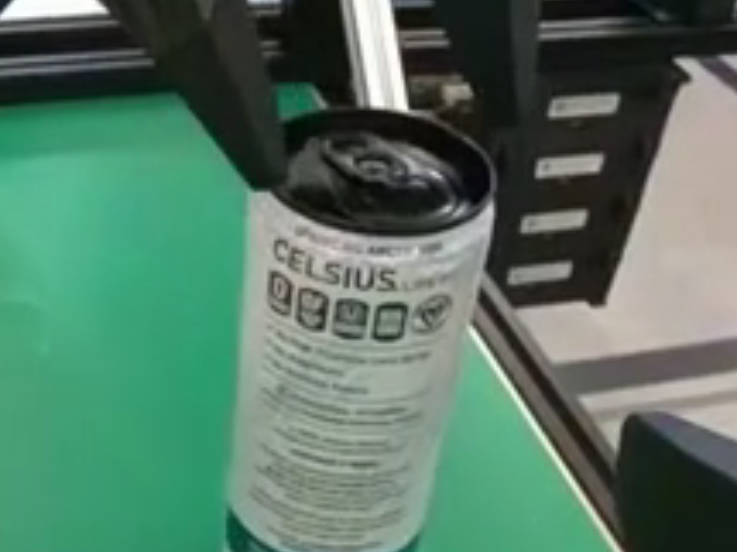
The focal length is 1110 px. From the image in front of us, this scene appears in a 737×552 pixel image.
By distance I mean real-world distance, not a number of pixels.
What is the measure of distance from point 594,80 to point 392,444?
451 mm

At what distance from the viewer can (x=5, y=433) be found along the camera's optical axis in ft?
1.294

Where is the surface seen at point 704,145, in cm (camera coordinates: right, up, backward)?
(67.7, 27.0, -244.8)

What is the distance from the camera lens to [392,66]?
0.556 m

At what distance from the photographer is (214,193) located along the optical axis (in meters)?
0.541

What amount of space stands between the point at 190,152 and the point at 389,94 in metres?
0.105

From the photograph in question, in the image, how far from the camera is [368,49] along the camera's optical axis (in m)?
0.555

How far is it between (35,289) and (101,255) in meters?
0.038

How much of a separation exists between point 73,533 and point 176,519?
3.6cm

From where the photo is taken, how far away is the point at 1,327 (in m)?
0.440

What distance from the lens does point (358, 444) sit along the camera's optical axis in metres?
0.286

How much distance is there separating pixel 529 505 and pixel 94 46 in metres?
0.357

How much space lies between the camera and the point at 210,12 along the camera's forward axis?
0.720 ft

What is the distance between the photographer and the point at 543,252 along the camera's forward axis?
761mm

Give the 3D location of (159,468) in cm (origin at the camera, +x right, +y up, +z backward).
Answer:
(-7.6, -6.9, -39.5)

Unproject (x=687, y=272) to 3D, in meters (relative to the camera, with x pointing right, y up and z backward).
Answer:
(0.535, 0.006, -2.038)

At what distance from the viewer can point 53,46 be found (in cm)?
60.0
